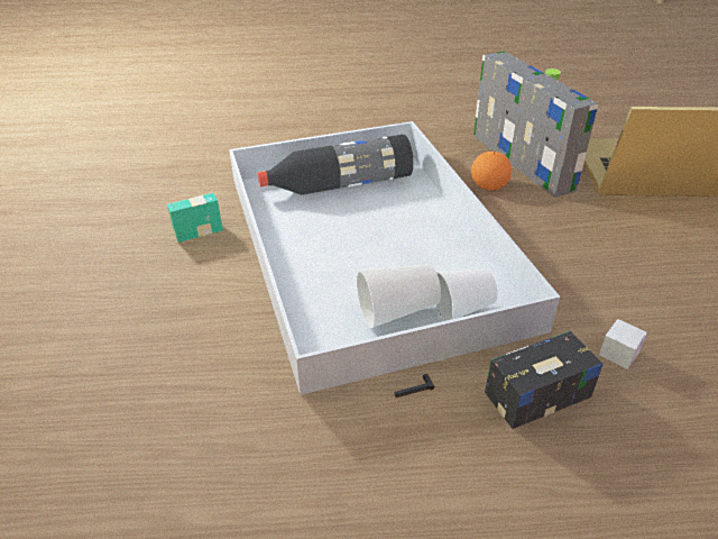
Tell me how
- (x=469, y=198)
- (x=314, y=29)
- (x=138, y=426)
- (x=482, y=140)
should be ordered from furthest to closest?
1. (x=314, y=29)
2. (x=482, y=140)
3. (x=469, y=198)
4. (x=138, y=426)

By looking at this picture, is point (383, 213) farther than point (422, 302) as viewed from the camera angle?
Yes

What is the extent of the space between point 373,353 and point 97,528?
40.3cm

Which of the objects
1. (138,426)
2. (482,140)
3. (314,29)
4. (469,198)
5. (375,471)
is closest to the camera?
(375,471)

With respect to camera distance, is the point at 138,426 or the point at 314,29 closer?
the point at 138,426

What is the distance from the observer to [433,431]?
0.838 m

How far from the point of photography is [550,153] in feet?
4.081

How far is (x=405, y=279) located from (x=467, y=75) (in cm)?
99.9

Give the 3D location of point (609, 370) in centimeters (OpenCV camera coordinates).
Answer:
(36.7, 14.7, 91.9)

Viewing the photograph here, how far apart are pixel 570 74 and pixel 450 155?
0.590 m

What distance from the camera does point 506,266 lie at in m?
1.067

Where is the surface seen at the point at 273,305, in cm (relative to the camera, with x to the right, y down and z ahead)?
(-14.0, 5.9, 102.2)

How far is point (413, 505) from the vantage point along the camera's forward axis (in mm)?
756

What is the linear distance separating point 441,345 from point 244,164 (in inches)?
24.57

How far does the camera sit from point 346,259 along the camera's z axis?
3.664 feet

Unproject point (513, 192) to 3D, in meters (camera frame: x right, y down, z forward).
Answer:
(0.316, -0.158, 1.287)

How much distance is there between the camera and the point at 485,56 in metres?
1.348

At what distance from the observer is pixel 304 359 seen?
0.845m

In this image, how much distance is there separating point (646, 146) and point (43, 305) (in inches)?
43.60

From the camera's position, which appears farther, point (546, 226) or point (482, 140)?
point (482, 140)

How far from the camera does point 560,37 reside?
77.73 inches

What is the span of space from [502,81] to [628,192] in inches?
13.62

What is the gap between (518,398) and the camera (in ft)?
2.625
